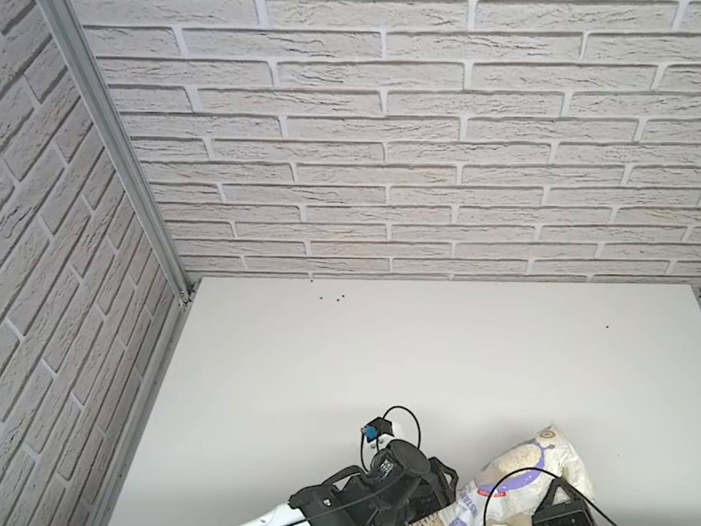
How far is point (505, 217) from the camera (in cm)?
111.7
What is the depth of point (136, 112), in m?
0.952
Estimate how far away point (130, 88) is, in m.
0.920
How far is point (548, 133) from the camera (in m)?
0.977
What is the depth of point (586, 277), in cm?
124.7
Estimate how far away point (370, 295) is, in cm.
123.1
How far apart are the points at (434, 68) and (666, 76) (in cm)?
37.7
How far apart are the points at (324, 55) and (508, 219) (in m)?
0.460
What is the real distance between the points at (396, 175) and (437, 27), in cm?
26.7
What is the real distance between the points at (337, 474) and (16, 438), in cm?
46.1
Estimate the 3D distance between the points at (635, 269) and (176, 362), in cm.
99.6
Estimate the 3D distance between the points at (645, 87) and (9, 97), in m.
0.937
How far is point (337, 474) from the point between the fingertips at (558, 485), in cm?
30.9
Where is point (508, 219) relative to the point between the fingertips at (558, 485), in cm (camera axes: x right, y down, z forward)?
-1.0, -44.5, 36.4
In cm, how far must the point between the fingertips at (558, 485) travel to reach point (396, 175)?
62.7
